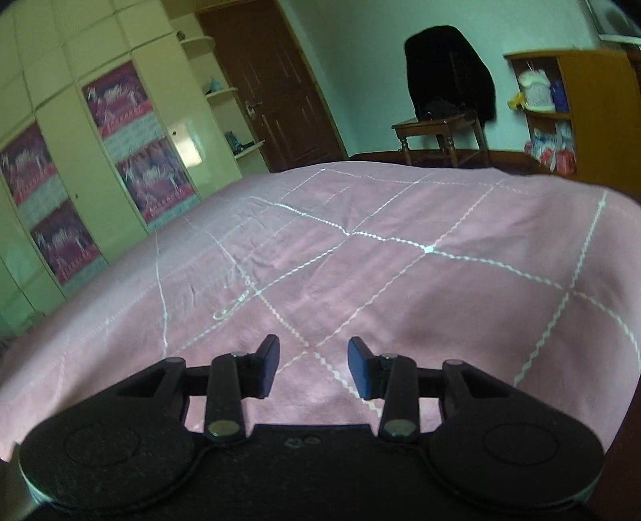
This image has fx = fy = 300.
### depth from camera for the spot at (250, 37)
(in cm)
roughly 186.3cm

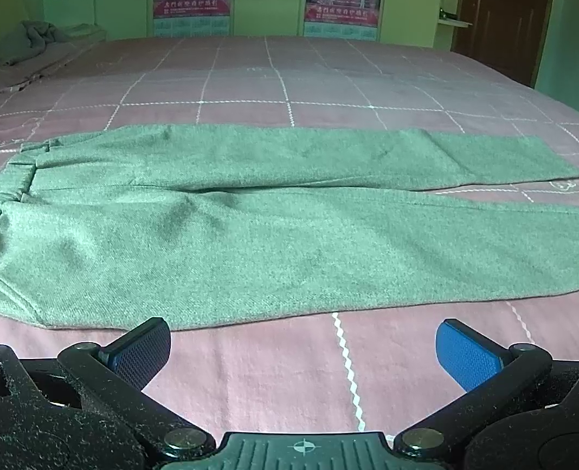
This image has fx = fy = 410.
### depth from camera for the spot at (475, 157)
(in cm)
roughly 55.3cm

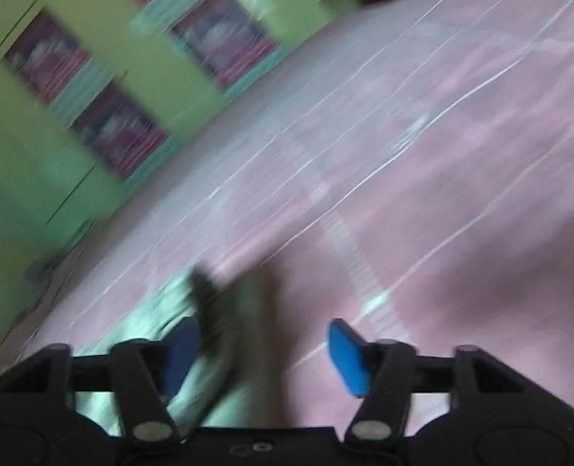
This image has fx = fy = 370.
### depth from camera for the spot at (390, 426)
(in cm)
roughly 5.9cm

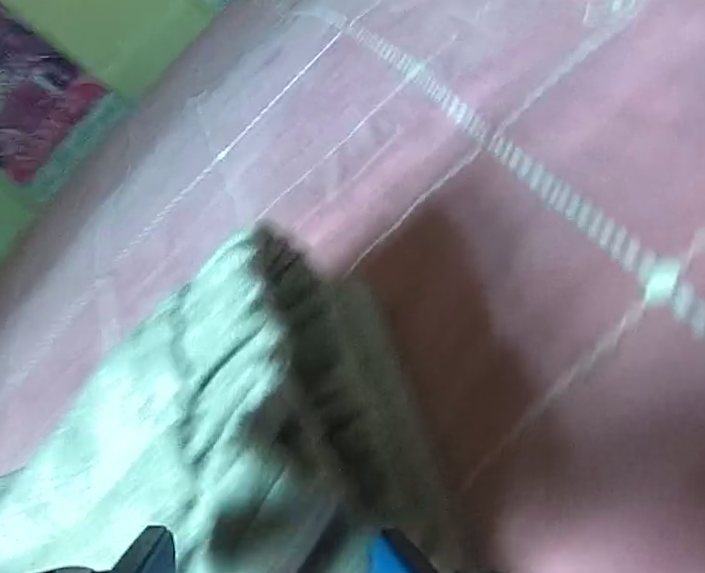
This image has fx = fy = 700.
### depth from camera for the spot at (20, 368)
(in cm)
roughly 69.5cm

